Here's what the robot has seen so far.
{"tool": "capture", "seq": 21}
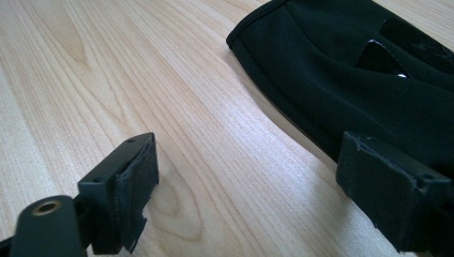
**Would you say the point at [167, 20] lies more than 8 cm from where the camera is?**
Yes

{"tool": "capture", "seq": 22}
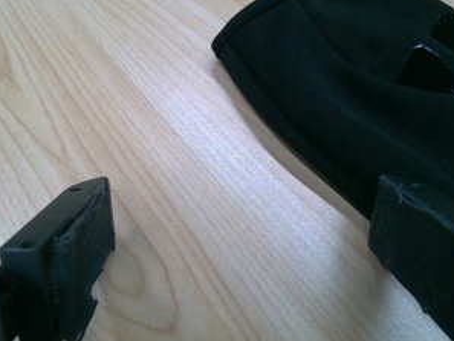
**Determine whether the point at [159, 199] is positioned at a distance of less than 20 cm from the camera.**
Yes

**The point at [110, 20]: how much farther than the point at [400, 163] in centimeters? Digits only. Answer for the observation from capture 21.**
9.1

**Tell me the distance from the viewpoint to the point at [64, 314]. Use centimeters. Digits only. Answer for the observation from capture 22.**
5.9

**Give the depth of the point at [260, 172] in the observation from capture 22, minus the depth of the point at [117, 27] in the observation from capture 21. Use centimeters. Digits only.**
-3.6

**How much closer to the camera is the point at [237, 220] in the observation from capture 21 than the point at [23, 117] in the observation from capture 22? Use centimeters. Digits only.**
2.9

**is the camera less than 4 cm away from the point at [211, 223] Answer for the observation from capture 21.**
No

